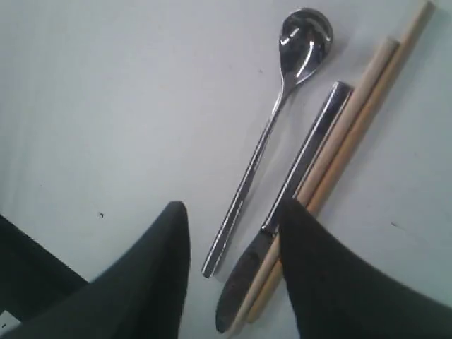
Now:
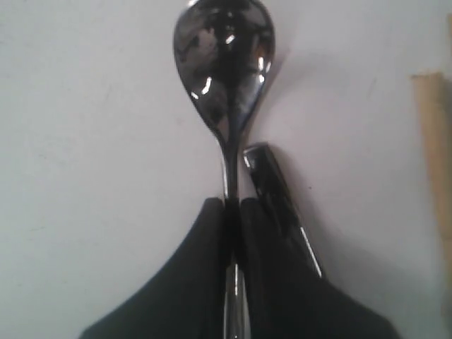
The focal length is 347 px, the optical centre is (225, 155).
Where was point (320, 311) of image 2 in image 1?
on the gripper
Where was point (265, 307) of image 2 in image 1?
on the gripper
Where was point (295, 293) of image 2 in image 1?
on the gripper
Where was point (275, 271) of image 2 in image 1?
on the gripper
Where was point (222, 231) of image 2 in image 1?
on the gripper
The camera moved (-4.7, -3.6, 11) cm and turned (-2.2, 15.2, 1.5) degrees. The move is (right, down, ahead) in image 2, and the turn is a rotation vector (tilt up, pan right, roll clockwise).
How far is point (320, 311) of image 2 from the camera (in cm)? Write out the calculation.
In image 1: it moves with the camera, so can't triangulate
Depth ≈ 6.8 cm
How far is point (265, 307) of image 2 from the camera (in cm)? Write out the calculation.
In image 1: it moves with the camera, so can't triangulate
Depth ≈ 6.9 cm
